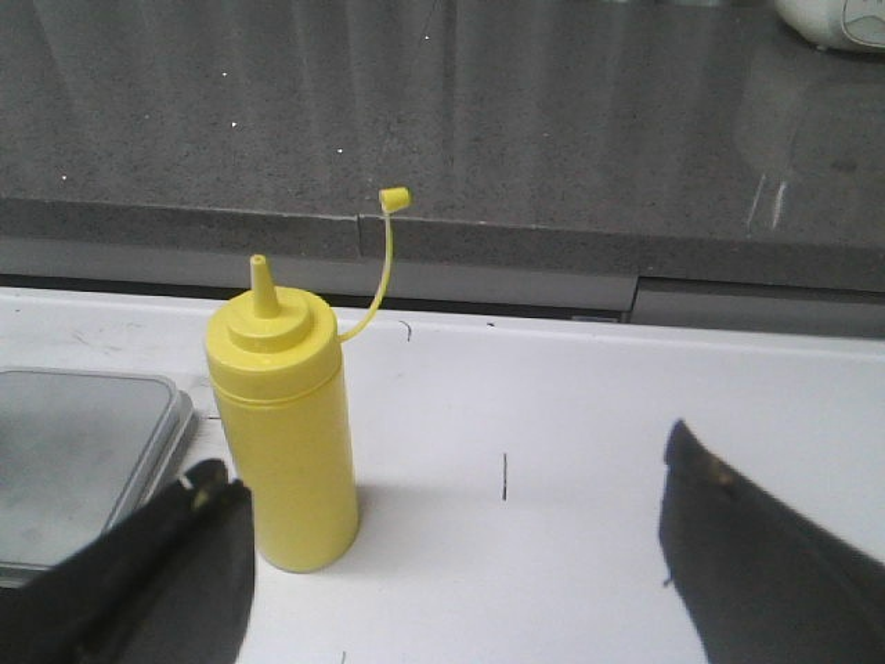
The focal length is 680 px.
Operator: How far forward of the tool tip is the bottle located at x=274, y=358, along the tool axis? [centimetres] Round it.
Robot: 17
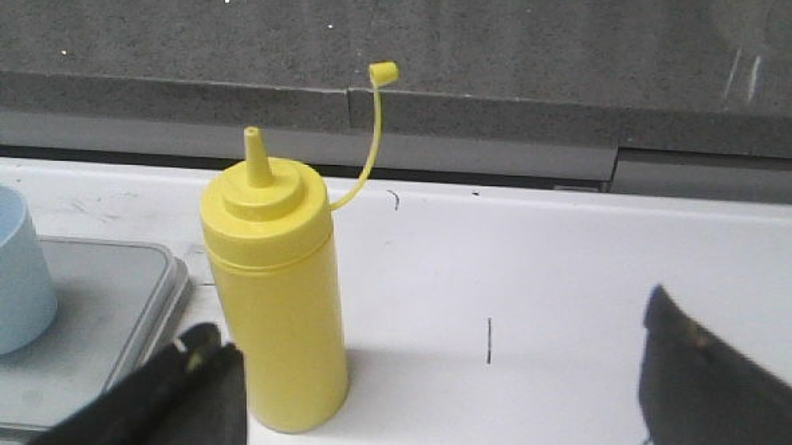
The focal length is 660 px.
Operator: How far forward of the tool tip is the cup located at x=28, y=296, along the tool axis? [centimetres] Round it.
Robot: 24
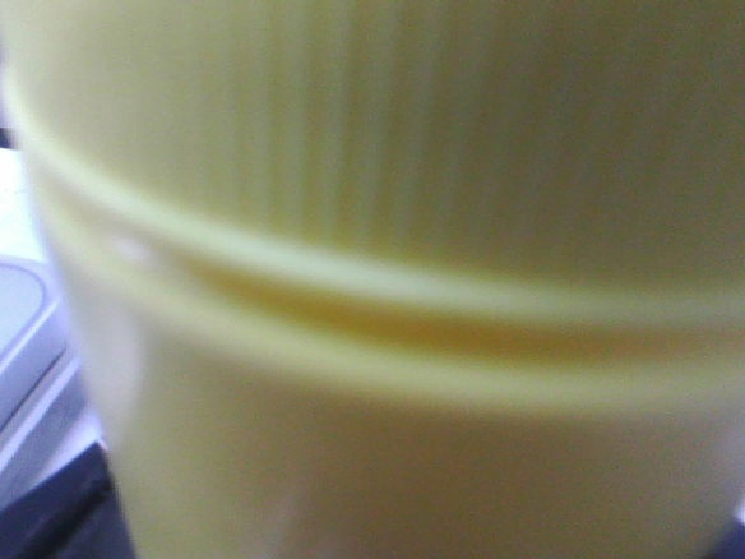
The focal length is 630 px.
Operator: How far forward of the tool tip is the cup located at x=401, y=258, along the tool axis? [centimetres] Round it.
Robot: 5
